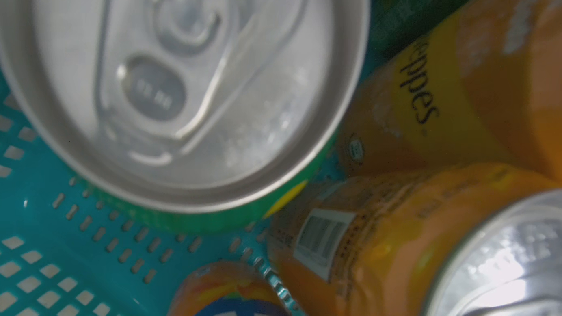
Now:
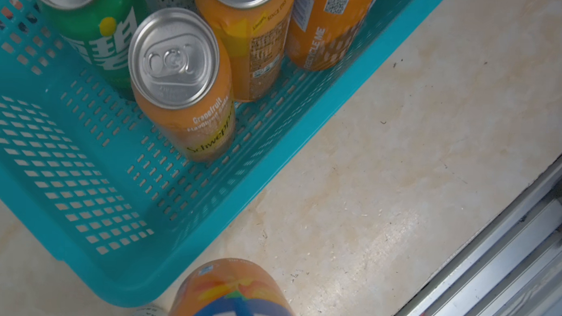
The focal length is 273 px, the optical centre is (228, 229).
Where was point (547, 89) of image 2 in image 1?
out of view
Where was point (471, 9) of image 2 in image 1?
out of view
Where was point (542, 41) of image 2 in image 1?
out of view
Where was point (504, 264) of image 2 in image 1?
out of view
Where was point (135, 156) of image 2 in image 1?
hidden
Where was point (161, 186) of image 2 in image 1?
out of view
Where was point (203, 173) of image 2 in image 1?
hidden
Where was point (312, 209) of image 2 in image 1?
out of view
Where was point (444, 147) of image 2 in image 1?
out of view
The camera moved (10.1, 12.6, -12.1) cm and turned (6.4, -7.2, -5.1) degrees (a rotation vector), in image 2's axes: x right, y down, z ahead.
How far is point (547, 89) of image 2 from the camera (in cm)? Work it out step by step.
Same point in image 1: out of view, so can't triangulate
Depth by eye ≈ 25.8 cm
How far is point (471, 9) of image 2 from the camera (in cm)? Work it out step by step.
Same point in image 1: out of view, so can't triangulate
Depth by eye ≈ 25.7 cm
